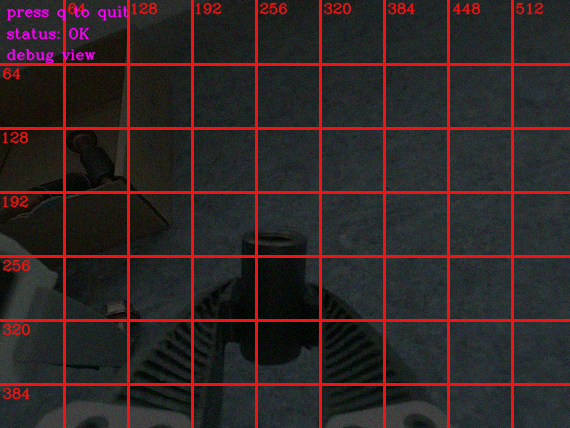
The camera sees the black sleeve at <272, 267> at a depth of 108 mm.
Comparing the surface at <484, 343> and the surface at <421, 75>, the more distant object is the surface at <421, 75>.
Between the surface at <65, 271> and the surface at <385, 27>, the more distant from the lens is the surface at <385, 27>.
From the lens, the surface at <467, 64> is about 246 mm away.
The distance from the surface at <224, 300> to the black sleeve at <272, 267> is 17 mm.
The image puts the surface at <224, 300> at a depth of 111 mm.
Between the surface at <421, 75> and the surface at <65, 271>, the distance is 251 mm.
